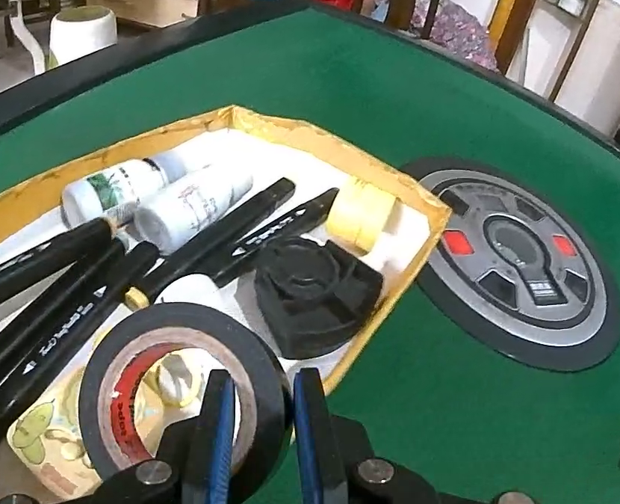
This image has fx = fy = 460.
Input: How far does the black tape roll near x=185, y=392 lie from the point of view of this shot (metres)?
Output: about 0.184 metres
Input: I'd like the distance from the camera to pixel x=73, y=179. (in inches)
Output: about 9.7 inches
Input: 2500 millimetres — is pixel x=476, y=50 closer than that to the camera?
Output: yes
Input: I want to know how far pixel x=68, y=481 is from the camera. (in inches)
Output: about 5.5 inches
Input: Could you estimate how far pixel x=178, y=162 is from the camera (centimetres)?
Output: about 27.6 centimetres
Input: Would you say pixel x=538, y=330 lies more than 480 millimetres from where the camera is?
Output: no
